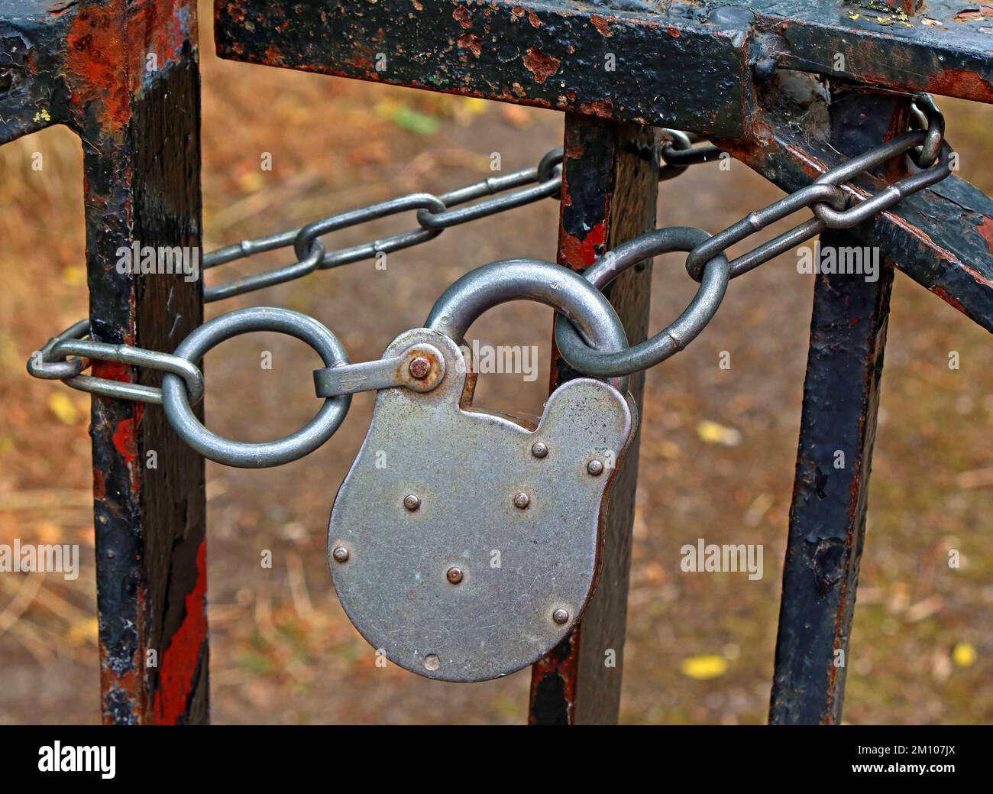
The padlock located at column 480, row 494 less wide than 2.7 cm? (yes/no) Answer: no
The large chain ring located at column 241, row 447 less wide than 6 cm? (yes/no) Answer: yes
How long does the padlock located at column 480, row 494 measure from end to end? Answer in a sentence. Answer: At its longest, the padlock located at column 480, row 494 measures roughly 9.5 cm.
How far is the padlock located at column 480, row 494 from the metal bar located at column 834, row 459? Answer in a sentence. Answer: The distance separating the padlock located at column 480, row 494 and the metal bar located at column 834, row 459 is roughly 8.4 cm.
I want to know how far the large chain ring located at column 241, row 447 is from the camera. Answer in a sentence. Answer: The range from the camera to the large chain ring located at column 241, row 447 is 44.2 cm.
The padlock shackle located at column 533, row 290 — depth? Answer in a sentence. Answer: The distance between the lens and the padlock shackle located at column 533, row 290 is 43.0 cm.
